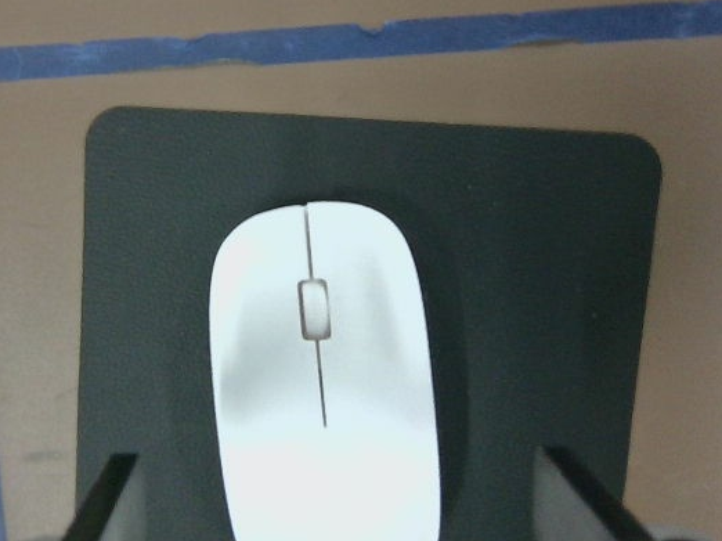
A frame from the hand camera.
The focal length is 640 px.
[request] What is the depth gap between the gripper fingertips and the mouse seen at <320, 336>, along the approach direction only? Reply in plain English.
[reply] The forward distance from the fingertips along the tool axis to the mouse seen at <320, 336> is 18 millimetres.
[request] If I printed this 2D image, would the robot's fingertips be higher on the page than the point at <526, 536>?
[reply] Yep.
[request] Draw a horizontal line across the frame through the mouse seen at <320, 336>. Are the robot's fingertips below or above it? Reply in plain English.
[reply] The robot's fingertips appear below the mouse seen at <320, 336> in the frame.
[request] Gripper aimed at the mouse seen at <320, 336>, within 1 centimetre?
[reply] nope
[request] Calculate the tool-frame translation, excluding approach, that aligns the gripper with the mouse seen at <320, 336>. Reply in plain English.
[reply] To center the mouse seen at <320, 336> on the tool axis, the gripper moves 3 millimetres to the left and 29 millimetres up.
